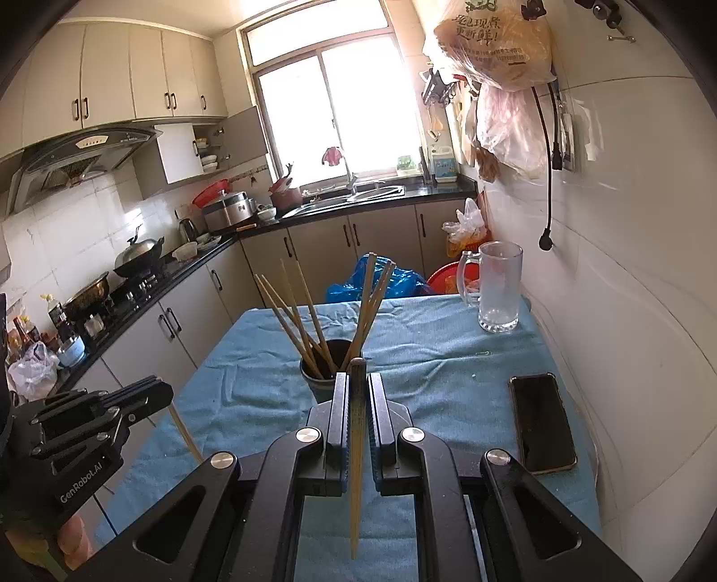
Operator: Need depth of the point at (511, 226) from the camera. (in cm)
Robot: 82.5
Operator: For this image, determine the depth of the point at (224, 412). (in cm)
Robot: 42.5
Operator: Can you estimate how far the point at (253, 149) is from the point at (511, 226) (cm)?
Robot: 190.9
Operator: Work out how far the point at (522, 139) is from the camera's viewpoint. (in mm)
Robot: 451
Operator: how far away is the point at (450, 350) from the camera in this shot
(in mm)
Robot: 451
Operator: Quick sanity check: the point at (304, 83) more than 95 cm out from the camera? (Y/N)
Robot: Y
